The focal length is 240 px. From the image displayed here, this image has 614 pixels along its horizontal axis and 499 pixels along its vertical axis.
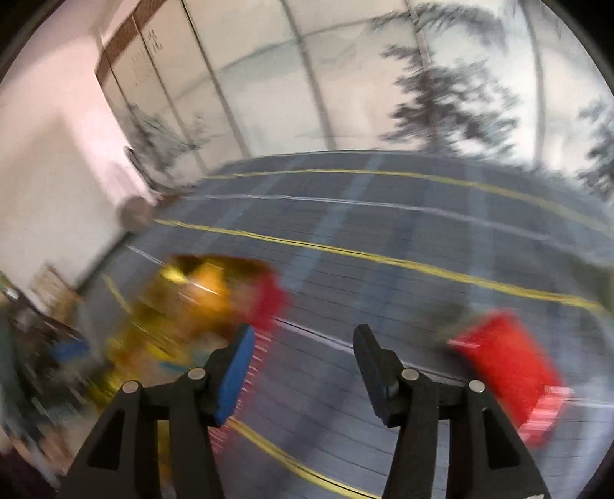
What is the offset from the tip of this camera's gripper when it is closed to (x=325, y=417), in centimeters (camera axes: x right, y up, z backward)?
(1.6, -8.1, -2.5)

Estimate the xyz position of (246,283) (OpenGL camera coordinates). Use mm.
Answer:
(-59, -19, -242)

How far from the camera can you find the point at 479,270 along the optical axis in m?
0.200

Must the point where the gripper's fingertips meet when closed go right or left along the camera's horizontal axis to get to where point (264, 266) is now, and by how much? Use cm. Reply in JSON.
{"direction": "left", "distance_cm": 3.8}

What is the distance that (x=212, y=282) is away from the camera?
23.6 cm

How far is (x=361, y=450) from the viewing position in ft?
0.417

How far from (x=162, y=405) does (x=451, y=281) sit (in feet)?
0.817

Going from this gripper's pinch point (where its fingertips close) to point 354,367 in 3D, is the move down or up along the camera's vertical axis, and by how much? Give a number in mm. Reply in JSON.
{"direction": "down", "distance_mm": 48}

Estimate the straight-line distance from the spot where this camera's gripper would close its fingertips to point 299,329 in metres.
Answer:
0.095

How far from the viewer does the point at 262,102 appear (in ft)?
3.072

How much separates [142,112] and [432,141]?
6.328 feet

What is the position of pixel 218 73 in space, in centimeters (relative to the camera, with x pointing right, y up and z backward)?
(-42.8, 97.5, -84.8)

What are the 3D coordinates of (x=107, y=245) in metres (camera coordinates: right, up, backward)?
(-2.488, 0.245, -2.225)

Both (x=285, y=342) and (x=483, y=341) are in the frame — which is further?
(x=285, y=342)

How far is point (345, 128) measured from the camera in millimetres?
905

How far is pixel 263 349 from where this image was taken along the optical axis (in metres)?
0.214

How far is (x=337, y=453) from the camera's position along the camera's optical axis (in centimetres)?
13.0

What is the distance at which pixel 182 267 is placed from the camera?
300mm

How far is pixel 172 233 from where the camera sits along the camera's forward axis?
0.465 metres

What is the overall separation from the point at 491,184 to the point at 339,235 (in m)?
0.301

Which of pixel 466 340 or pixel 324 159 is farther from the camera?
pixel 324 159

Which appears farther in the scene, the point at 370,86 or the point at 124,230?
the point at 124,230

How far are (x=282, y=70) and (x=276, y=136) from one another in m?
0.364

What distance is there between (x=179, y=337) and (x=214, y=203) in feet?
1.181

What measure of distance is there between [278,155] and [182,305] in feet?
1.695

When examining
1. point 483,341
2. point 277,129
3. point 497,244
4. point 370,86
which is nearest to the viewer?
point 483,341

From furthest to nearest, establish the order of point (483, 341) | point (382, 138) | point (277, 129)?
point (277, 129) > point (382, 138) > point (483, 341)
